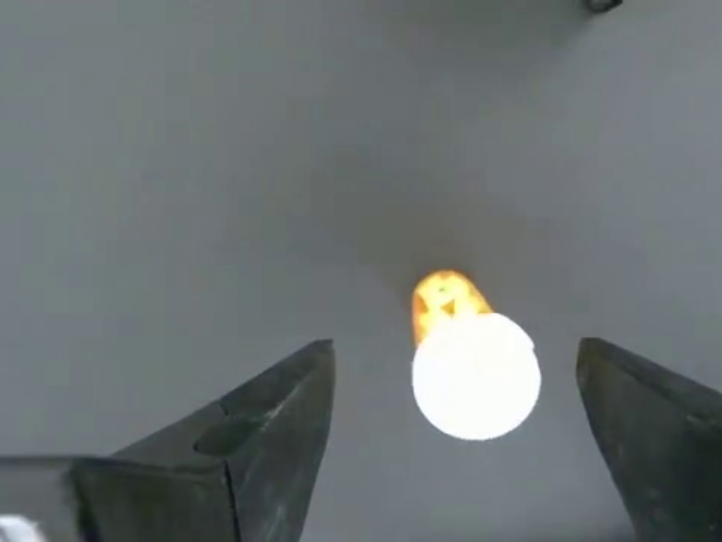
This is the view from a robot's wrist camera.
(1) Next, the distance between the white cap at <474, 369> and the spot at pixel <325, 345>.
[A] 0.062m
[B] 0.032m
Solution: B
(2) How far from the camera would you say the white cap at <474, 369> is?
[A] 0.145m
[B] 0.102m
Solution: B
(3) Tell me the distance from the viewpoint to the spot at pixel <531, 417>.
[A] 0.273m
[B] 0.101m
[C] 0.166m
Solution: C
